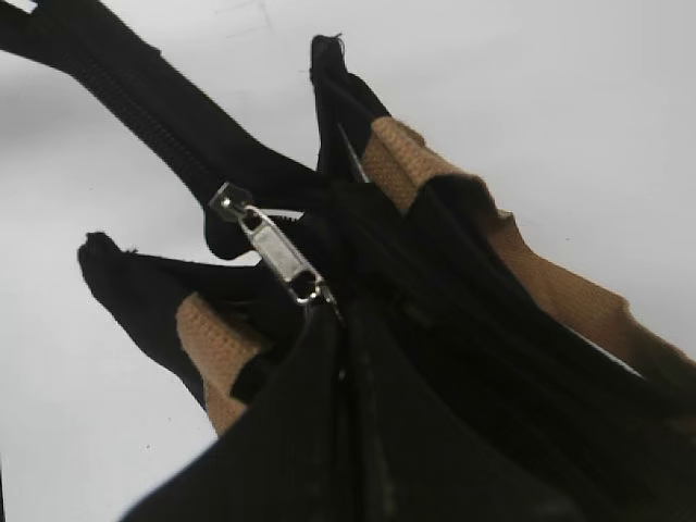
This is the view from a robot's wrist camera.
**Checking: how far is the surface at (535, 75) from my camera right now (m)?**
Approximately 0.378 m.

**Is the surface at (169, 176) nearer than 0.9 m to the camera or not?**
Yes.

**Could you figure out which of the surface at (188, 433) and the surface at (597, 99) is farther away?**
The surface at (597, 99).

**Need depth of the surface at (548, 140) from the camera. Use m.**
Approximately 0.361 m.

